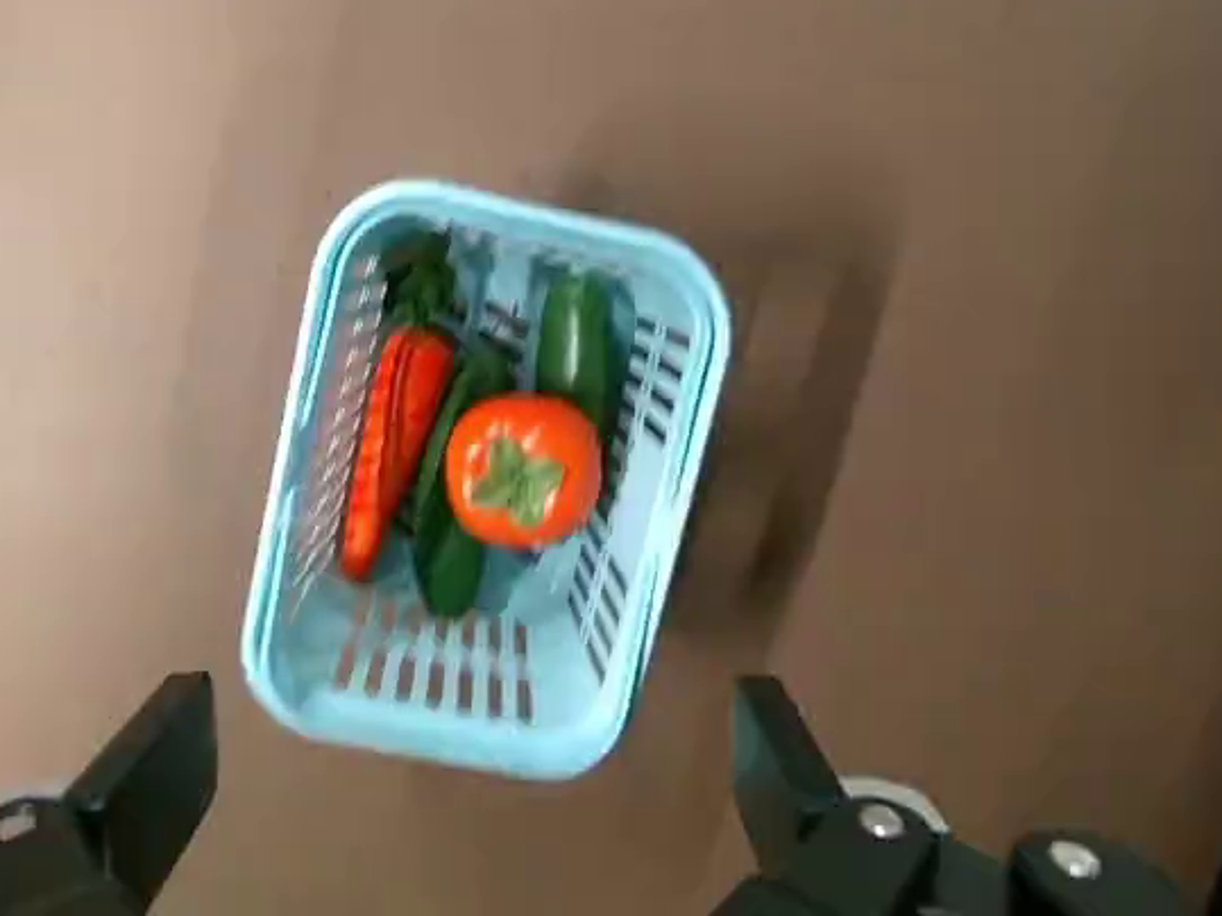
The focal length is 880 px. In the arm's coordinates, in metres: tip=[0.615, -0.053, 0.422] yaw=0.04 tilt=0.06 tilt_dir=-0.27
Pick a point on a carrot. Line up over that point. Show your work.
Carrot: at (393, 420)
Going straight down, the gripper lands at: (483, 381)
Gap right in the image ≈ -0.054 m
Gap up in the image ≈ -0.021 m
Image right, in the arm's axes = (cos(yaw), sin(yaw)) = (cos(0.04), sin(0.04)) = (0.999, 0.040)
Image up, in the arm's axes = (-sin(yaw), cos(yaw)) = (-0.040, 0.999)
Move = gap right * image right + gap up * image up = -0.054 * (0.999, 0.040) + (-0.021) * (-0.040, 0.999) = (-0.053, -0.023) m
Goal = tip + move = (0.615, -0.053) + (-0.053, -0.023) = (0.562, -0.076) m
Distance to move = sqrt((-0.053)^2 + (-0.023)^2) = 0.058 m
Lined up before the move (within 0.02 m)? 0.058 >= 0.02, so no
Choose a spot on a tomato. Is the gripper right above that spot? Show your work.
Tomato: at (524, 468)
Going straight down, the gripper lands at: (483, 381)
Gap right in the image ≈ 0.022 m
Gap up in the image ≈ -0.040 m
Image right, in the arm's axes = (cos(yaw), sin(yaw)) = (cos(0.04), sin(0.04)) = (0.999, 0.040)
Image up, in the arm's axes = (-sin(yaw), cos(yaw)) = (-0.040, 0.999)
Move = gap right * image right + gap up * image up = 0.022 * (0.999, 0.040) + (-0.040) * (-0.040, 0.999) = (0.024, -0.039) m
Goal = tip + move = (0.615, -0.053) + (0.024, -0.039) = (0.639, -0.092) m
Distance to move = sqrt(0.024^2 + (-0.039)^2) = 0.046 m
Lined up (within 0.02 m)? 0.046 >= 0.02, so no
